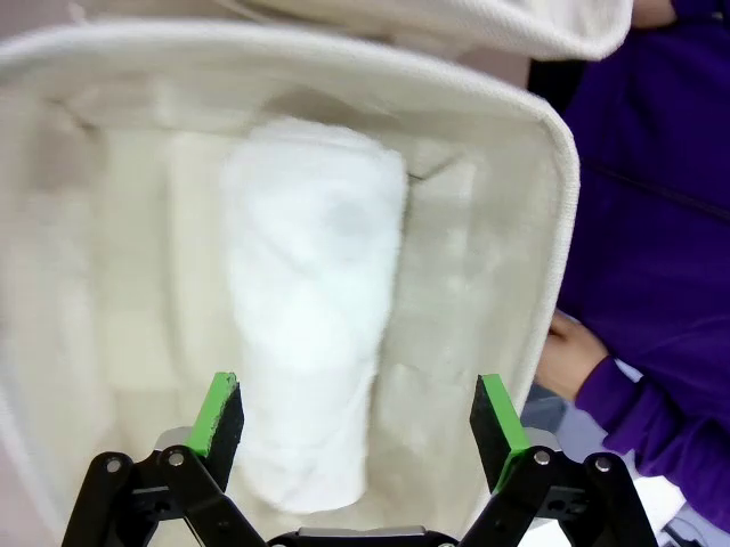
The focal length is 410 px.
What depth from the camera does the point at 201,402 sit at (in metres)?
0.254

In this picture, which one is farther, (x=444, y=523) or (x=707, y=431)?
(x=707, y=431)

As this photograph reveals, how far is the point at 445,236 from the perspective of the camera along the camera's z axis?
0.724 ft

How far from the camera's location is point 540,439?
100 millimetres

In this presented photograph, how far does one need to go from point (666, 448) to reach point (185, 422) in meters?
0.443

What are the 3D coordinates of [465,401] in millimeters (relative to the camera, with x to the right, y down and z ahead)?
(54, 66, 217)

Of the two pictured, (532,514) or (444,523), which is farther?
(444,523)

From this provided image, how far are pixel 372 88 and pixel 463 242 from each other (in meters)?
0.103

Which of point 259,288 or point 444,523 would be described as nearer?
point 259,288

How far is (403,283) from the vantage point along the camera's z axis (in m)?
0.255

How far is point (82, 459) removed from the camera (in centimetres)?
17.7

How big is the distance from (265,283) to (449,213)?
10.2cm

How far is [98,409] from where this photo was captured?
20.9 centimetres

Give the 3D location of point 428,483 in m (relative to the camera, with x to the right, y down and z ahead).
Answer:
(0.039, 0.127, 0.239)

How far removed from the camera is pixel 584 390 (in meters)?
0.369

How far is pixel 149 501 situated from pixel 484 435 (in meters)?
0.096

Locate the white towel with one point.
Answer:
(315, 298)

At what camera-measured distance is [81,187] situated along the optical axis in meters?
0.171
